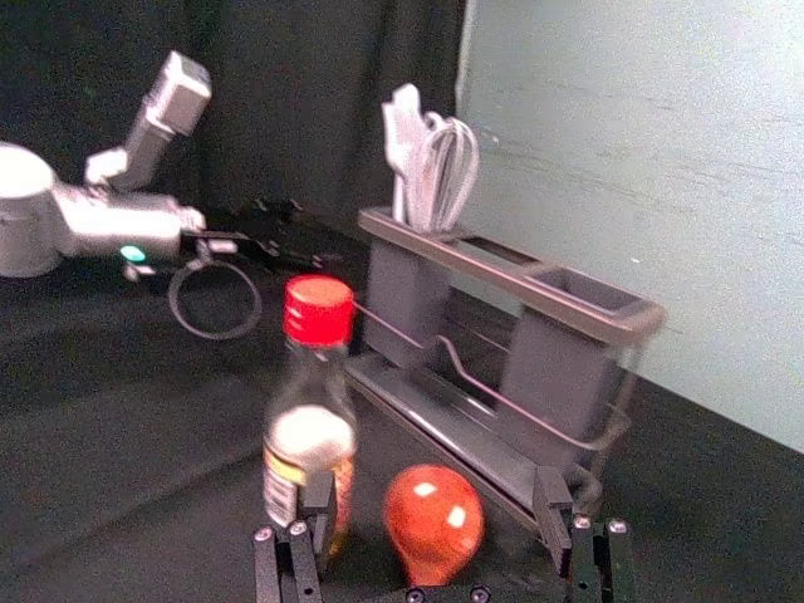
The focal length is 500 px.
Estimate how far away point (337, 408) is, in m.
0.248
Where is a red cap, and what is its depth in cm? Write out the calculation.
Pixel: (319, 304)
Opposite edges: (286, 309), (353, 312)
Size in pixels = √((353 - 286)² + (312 - 309)²) = 67 px
Physical size ≈ 3.1 cm
Depth = focal length × physical size / size in pixels = 500 × 3.1 / 67 = 23.1 cm
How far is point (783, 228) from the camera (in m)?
0.668
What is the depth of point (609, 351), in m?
0.283
